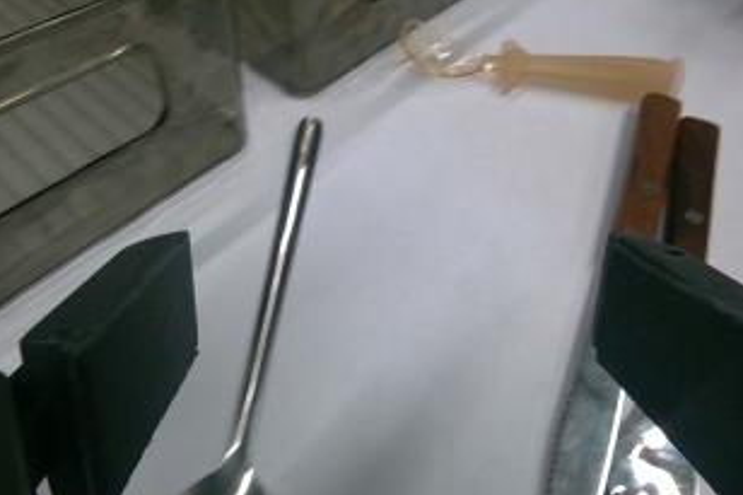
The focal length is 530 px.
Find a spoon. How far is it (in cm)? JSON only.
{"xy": [611, 76], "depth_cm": 23.4}
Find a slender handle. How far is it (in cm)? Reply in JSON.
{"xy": [309, 129], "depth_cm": 21.8}
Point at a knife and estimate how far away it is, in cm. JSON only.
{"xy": [594, 402], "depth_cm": 15.0}
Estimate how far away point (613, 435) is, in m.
0.15
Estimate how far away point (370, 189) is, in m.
0.20
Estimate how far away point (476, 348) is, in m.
0.16
